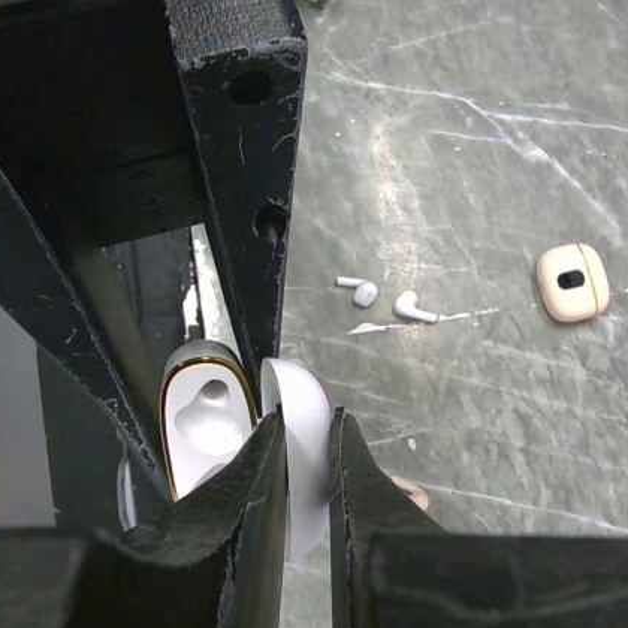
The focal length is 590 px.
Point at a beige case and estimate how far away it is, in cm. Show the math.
Location: (570, 272)
Opposite edges: (563, 245), (583, 319)
Span in the image = √((583 - 563)² + (319 - 245)²) = 77 px
True span ≈ 5.3 cm
Distance from the camera = focal length · true span / span in the image = 590 · 5.3 / 77 = 40.6 cm
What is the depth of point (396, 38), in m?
0.449
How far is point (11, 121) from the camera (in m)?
0.109
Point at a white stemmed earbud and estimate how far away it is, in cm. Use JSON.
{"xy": [404, 307], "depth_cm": 41.4}
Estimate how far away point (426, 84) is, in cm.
44.4
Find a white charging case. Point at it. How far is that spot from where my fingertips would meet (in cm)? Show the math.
Where the fingertips would meet: pixel (309, 428), depth ≈ 14.9 cm
White charging case: pixel (208, 410), depth ≈ 15.0 cm
Ahead = object depth - fingertip depth = 15.0 - 14.9 = 0.1 cm
Right of the fingertips ≈ -2.6 cm
Down from the fingertips ≈ -0.5 cm
Distance = √(ahead² + right² + down²) = √(0.1² + (-2.6)² + (-0.5)²) = 2.6 cm
